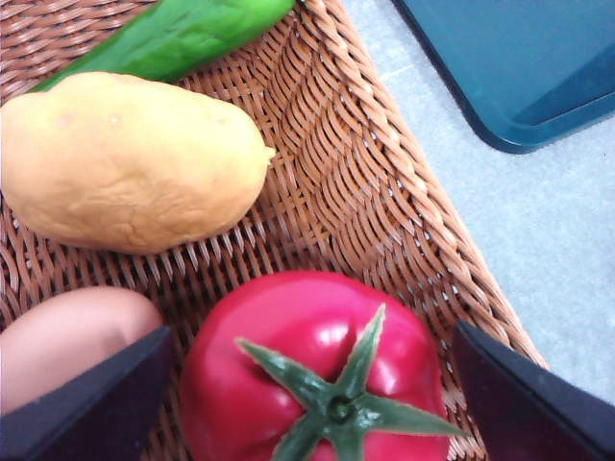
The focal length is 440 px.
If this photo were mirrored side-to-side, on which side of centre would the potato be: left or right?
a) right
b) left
a
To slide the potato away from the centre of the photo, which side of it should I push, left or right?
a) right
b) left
a
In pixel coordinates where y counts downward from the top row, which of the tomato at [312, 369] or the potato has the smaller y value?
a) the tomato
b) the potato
b
